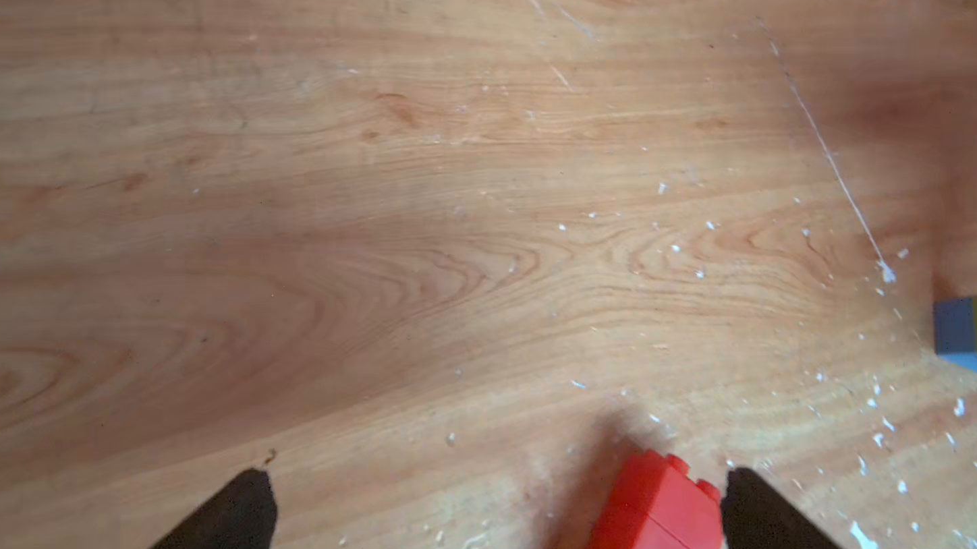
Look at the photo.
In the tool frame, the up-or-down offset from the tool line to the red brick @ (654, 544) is eight centimetres down.
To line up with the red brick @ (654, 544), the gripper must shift right.
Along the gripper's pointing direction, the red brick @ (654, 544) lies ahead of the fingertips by four centimetres.
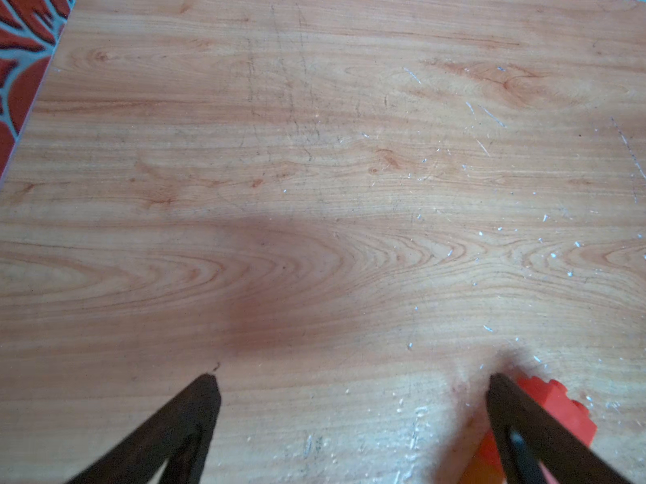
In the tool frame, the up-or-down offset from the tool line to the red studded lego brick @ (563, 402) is seven centimetres down.
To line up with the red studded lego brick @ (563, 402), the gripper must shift right.
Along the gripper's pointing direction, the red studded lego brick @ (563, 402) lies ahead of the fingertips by four centimetres.
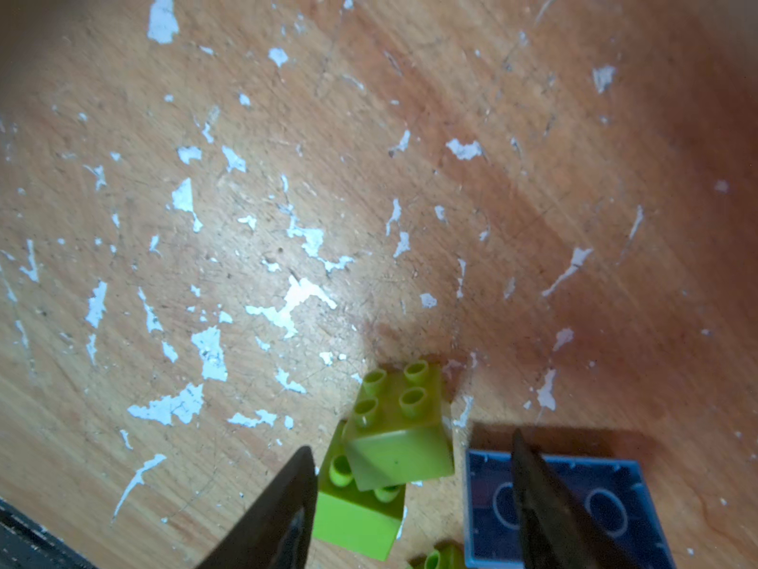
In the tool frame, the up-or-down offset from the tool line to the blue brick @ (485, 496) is three centimetres down.
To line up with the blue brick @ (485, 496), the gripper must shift right.
